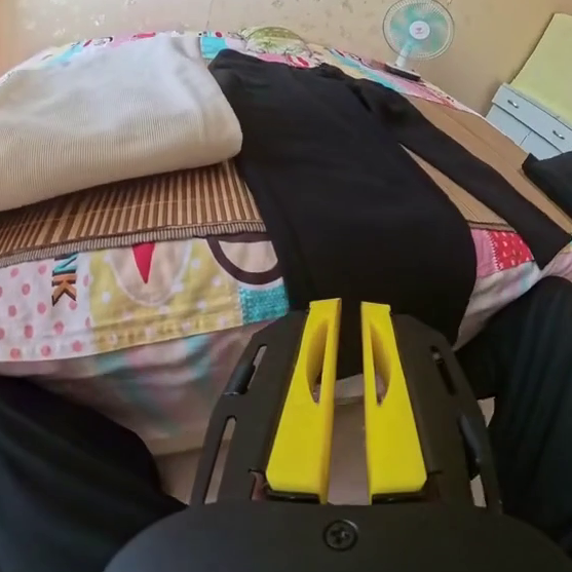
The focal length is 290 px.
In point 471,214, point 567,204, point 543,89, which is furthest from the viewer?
point 543,89

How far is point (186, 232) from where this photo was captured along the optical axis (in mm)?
264

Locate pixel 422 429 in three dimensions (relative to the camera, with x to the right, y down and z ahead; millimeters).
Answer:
(34, 38, 64)

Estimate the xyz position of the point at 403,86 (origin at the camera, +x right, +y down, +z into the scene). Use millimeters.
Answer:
(503, -975, 1134)

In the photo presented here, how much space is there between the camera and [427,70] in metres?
1.62

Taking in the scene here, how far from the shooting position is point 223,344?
0.878ft

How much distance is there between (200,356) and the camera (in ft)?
0.88

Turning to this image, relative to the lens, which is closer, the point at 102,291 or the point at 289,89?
the point at 102,291

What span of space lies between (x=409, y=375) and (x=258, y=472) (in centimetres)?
5.2

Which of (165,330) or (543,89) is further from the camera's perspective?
(543,89)

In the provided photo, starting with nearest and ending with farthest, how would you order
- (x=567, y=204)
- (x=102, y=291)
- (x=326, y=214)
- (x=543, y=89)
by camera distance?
(x=102, y=291)
(x=326, y=214)
(x=567, y=204)
(x=543, y=89)

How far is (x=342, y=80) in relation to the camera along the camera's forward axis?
2.351 feet

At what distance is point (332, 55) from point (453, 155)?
1255 millimetres

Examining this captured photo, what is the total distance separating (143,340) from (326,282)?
174 millimetres

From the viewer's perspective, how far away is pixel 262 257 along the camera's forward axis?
10.65 inches

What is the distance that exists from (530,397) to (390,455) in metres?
0.39

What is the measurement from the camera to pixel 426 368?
80 millimetres

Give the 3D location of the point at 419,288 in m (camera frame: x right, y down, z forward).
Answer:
(0.148, 0.001, 0.299)

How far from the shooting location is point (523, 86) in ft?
5.13

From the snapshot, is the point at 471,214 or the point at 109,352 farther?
the point at 471,214

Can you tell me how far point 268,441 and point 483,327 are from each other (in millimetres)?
529

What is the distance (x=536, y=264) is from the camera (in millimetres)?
400

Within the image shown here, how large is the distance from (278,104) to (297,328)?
0.57 meters
